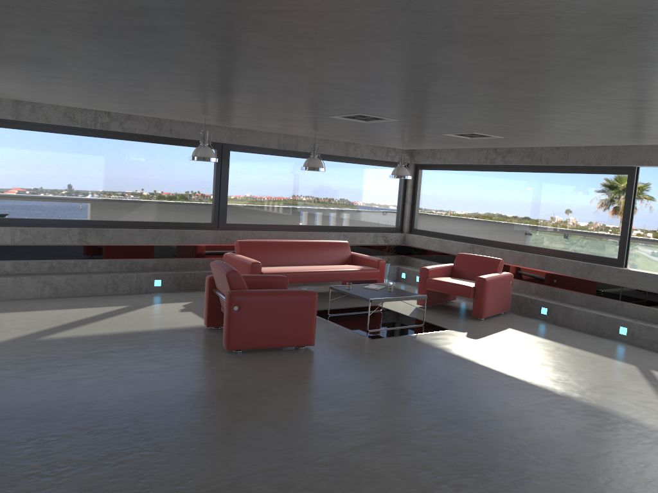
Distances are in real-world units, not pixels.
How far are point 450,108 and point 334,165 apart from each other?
604 cm

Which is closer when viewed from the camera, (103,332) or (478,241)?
(103,332)

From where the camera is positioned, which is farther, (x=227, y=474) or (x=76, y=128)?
(x=76, y=128)

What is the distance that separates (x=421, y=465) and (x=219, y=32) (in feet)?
9.99

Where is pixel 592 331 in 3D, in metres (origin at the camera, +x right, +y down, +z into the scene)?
(3.84, 1.24, 8.31)

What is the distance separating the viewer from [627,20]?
239 cm

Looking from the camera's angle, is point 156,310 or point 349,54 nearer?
point 349,54

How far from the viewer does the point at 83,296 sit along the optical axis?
8.36 metres

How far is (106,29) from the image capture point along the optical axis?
319cm

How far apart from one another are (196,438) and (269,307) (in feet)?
7.40

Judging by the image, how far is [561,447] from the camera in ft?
14.3

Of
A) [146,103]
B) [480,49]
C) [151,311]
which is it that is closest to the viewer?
[480,49]

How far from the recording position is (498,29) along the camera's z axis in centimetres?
266

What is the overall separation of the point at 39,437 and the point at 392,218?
29.8ft

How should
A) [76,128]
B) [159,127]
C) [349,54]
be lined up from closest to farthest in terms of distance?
[349,54], [76,128], [159,127]

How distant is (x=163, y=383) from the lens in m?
5.10

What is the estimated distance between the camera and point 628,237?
8.46 m

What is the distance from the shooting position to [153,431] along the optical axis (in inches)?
163

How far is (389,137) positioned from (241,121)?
88.4 inches

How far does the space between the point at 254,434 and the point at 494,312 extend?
560 cm

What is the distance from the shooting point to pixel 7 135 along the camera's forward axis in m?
7.99

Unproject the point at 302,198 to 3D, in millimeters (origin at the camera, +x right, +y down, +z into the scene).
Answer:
(-507, -910, 10833)

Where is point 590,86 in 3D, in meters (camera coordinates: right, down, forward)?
(1.75, -1.06, 3.80)
